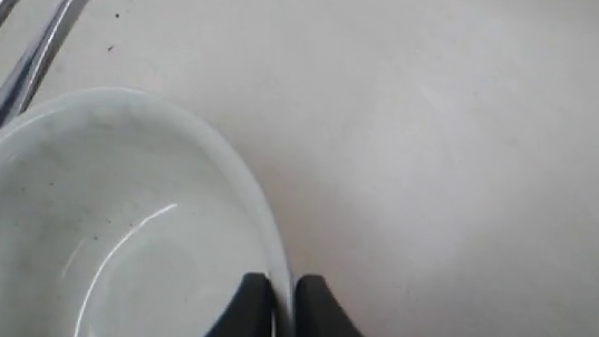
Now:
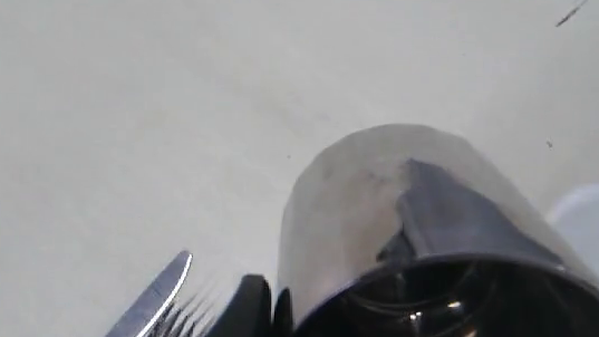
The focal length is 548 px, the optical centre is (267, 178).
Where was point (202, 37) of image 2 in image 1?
out of view
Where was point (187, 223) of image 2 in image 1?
out of view
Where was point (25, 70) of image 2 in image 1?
out of view
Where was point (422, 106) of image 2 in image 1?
out of view
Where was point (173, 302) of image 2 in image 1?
out of view
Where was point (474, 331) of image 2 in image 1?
out of view
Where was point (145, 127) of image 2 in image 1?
out of view
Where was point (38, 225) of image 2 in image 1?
out of view
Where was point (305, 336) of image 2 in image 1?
on the gripper
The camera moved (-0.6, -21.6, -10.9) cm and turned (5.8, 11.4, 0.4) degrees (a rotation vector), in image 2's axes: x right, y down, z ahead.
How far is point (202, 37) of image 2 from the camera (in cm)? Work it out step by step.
Same point in image 1: out of view, so can't triangulate
Depth by eye ≈ 34.9 cm
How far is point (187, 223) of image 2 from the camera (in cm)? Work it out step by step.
Same point in image 1: out of view, so can't triangulate
Depth by eye ≈ 32.6 cm
